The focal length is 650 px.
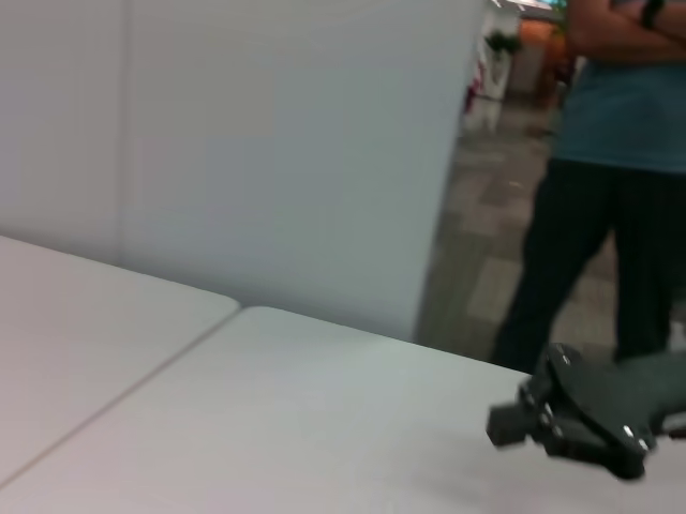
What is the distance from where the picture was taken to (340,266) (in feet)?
2.498

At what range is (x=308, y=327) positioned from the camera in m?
0.727

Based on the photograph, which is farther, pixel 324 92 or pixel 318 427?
pixel 324 92

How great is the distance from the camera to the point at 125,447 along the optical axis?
491mm

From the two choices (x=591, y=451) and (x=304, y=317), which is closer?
(x=591, y=451)

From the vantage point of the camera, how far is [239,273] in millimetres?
802

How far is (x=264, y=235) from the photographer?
2.550ft

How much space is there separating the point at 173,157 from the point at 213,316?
0.663ft

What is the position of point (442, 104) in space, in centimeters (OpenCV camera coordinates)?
(11.0, -16.2, 67.8)

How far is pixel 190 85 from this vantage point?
0.748 metres

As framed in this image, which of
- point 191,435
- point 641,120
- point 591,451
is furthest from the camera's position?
point 641,120

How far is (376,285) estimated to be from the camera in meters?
0.756

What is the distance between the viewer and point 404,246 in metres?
0.733

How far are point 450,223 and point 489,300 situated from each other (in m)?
1.169

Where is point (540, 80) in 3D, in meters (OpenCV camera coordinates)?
(1.948, -1.721, 6.268)

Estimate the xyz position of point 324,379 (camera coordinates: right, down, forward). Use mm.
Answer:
(-11, 113, 621)

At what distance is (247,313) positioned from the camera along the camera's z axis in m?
0.741

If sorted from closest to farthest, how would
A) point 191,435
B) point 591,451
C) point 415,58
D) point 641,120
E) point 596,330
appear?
point 591,451 < point 191,435 < point 415,58 < point 641,120 < point 596,330

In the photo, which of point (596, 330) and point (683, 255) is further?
point (596, 330)

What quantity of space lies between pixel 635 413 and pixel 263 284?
490 mm

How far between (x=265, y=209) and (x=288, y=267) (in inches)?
2.94

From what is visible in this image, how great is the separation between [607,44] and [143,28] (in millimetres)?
862

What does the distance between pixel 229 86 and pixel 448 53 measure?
0.244 m
